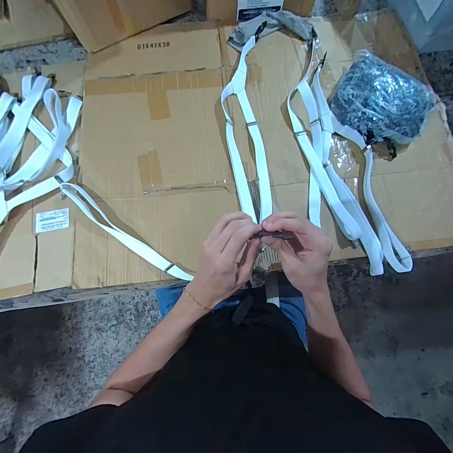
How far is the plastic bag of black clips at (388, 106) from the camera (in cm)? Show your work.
Endpoints: (339, 81), (422, 129)
Real size: about 24.7 cm
Size in the image = sqrt((422 - 339)^2 + (129 - 81)^2) = 96 px
Focal length: about 210 px
Distance = focal length * real size / size in the image = 210 * 24.7 / 96 = 54.0 cm
